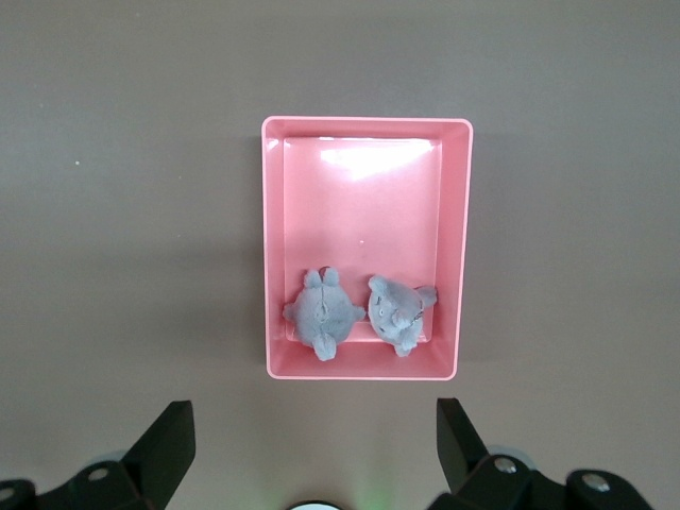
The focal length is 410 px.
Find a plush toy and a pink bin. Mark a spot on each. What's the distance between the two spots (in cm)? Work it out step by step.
Plush toy: at (322, 312), depth ≈ 53.7 cm
Pink bin: at (367, 193), depth ≈ 57.6 cm
Difference across the image ≈ 17.2 cm
Depth difference = 57.6 − 53.7 = 3.9 cm
Distance = √(difference across the image² + depth difference²) = √(17.2² + 3.9²) = 17.6 cm
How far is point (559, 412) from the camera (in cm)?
63.9
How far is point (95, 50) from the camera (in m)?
0.54
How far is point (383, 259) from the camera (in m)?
0.59
